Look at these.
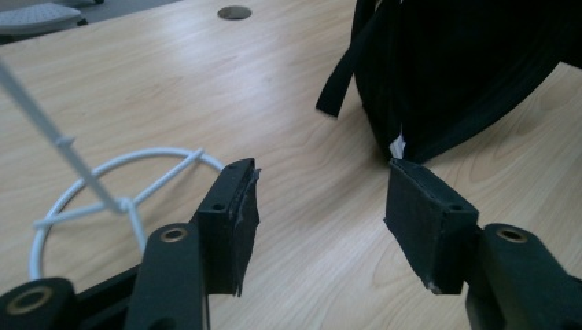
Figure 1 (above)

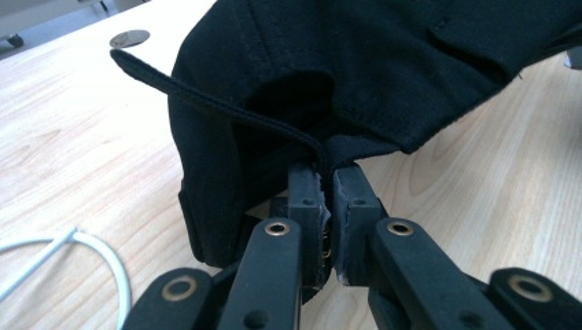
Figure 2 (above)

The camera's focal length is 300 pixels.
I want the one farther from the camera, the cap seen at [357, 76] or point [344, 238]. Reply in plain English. The cap seen at [357, 76] is further.
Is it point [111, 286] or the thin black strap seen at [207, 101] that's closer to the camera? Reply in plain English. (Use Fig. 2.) The thin black strap seen at [207, 101], by the look of it.
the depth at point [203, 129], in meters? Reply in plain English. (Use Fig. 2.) It's roughly 0.100 m from the lens.
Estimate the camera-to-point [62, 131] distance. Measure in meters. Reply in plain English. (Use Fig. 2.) Roughly 0.261 m from the viewpoint.
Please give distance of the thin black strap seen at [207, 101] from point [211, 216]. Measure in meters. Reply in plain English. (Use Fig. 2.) roughly 0.054 m
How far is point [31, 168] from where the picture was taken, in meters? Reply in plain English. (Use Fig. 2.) The depth is 0.233 m.
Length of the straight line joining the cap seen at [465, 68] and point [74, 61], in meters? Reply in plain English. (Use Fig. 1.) It comes to 0.395 m.
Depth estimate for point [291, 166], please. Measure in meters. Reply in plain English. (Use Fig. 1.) Close to 0.244 m.
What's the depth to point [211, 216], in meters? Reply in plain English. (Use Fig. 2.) Approximately 0.118 m.
